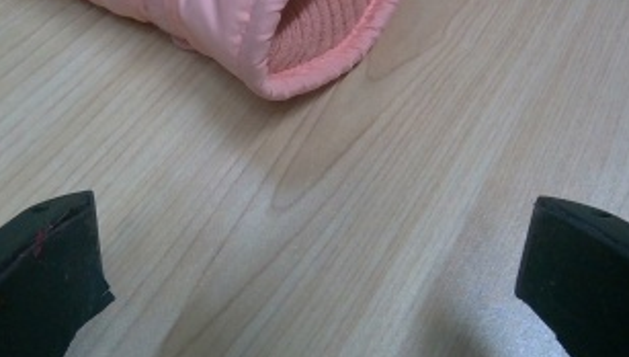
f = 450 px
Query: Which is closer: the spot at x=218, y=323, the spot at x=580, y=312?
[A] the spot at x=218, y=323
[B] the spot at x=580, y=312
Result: B
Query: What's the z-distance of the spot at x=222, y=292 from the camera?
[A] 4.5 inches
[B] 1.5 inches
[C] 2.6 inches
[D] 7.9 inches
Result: A
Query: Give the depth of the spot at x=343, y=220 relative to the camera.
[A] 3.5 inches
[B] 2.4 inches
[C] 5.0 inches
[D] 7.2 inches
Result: C
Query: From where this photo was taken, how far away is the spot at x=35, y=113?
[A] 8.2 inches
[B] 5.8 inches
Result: B
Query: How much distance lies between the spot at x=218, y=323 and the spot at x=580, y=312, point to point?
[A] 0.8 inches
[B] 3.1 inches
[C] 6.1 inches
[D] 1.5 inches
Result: B
